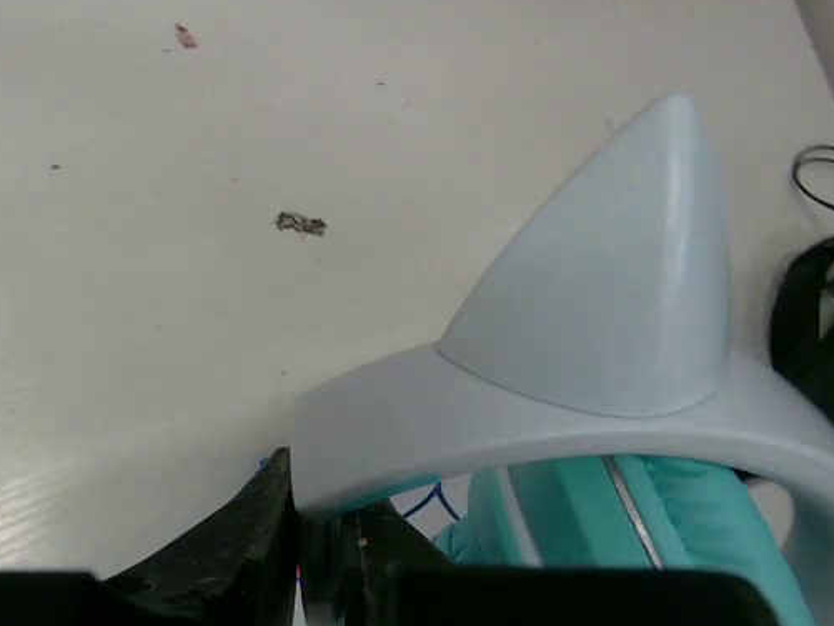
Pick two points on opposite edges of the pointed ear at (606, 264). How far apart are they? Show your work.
Actual span ~ 4.0 cm
Endpoints: (543, 207), (724, 372)
Span in the image = sqrt((724 - 543)**2 + (372 - 207)**2) = 245 px
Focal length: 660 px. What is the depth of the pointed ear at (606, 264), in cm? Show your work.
Distance = focal length * actual span / span in the image = 660 * 4.0 / 245 = 10.8 cm
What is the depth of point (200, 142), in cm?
34.7
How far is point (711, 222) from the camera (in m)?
0.098
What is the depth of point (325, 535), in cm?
11.7
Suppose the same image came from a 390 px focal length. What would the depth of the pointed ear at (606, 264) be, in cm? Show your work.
Distance = focal length * actual span / span in the image = 390 * 4.0 / 245 = 6.4 cm
